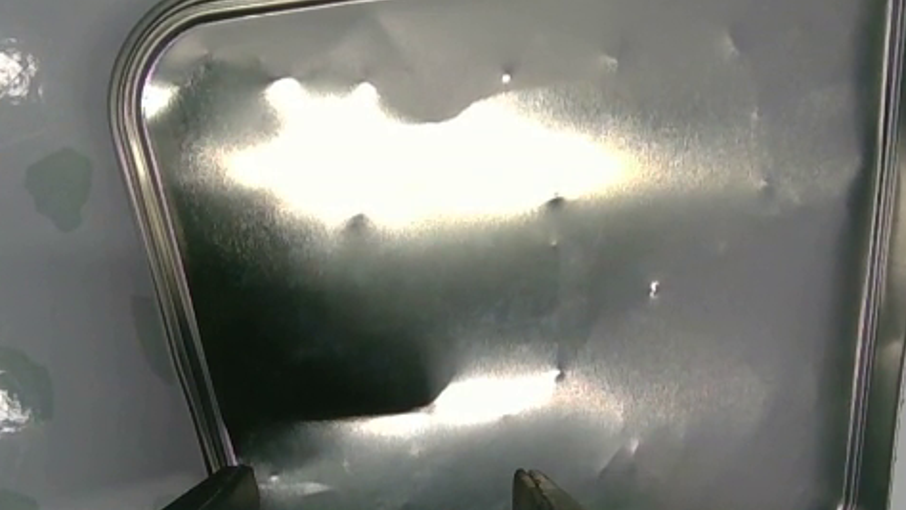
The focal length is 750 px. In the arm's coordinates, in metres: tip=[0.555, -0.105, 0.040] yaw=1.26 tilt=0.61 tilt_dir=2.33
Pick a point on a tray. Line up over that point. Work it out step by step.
Tray: at (566, 209)
Where the gripper would land: (356, 441)
Offset right in the picture ≈ 0.048 m
Offset up in the picture ≈ 0.049 m
Picture right, in the arm's axes = (cos(yaw), sin(yaw)) = (cos(1.26), sin(1.26)) = (0.306, 0.952)
Picture up, in the arm's axes = (-sin(yaw), cos(yaw)) = (-0.952, 0.306)
Move = offset right × picture right + offset up × picture up = 0.048 × (0.306, 0.952) + 0.049 × (-0.952, 0.306) = (-0.032, 0.061) m
New position = tip + move = (0.555, -0.105) + (-0.032, 0.061) = (0.523, -0.044) m
Distance to move = √((-0.032)² + 0.061²) = 0.069 m
Lined up to begin with (within 0.02 m)? 0.069 ≥ 0.02, so no
